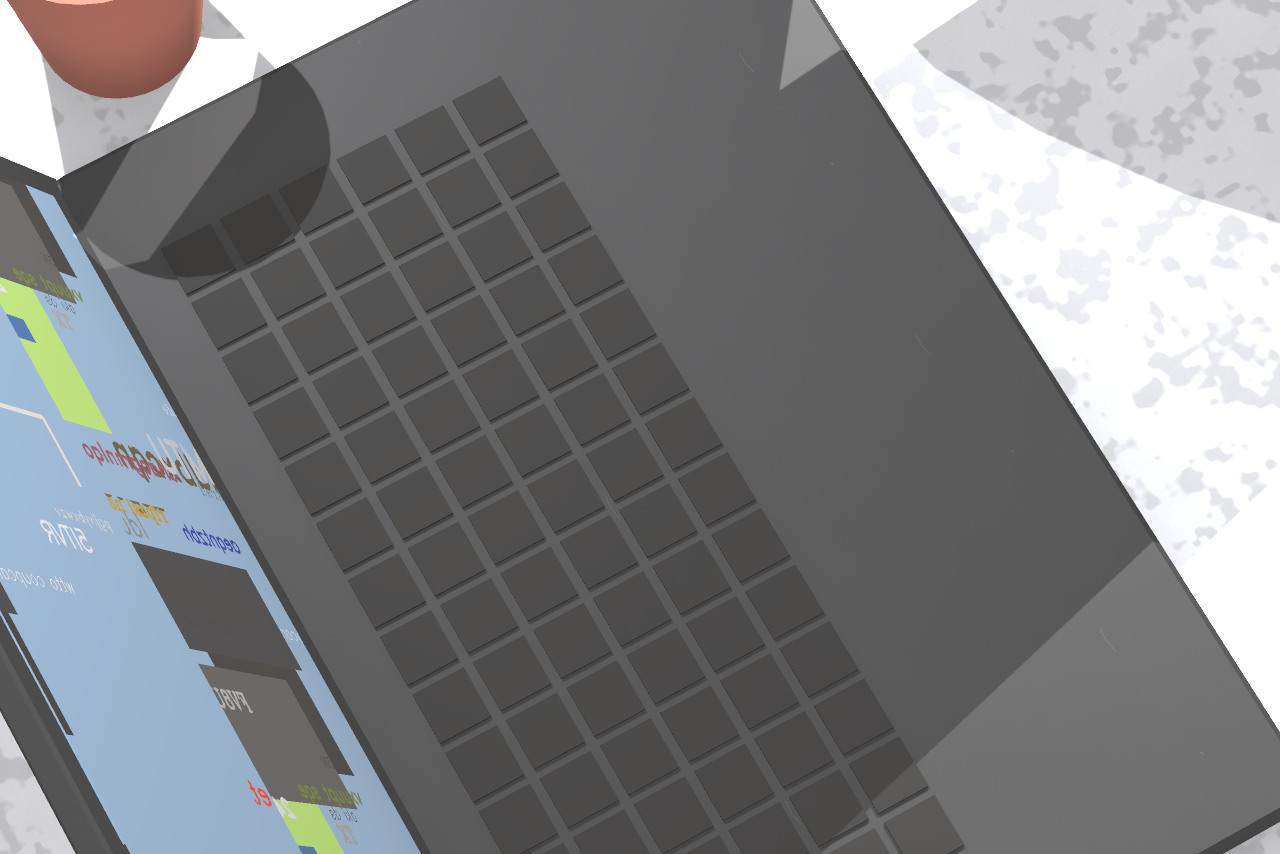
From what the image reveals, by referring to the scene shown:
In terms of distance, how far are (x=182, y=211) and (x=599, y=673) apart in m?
0.183

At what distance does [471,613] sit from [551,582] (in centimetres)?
2.4

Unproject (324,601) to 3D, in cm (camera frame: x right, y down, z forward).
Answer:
(-8.8, 4.9, 117.2)

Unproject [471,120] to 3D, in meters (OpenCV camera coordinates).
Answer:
(-0.049, -0.089, 1.220)

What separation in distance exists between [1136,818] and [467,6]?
30.7cm

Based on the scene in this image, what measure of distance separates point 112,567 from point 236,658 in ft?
0.179

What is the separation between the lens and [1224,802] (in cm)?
115.3

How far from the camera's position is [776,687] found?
1.163 m

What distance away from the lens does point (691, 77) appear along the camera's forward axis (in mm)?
1226

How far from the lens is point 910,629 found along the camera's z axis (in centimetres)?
117.0

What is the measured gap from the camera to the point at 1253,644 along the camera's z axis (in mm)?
1181

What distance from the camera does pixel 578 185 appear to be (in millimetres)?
1214

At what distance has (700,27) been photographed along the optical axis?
1231mm

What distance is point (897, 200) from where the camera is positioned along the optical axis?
47.76 inches
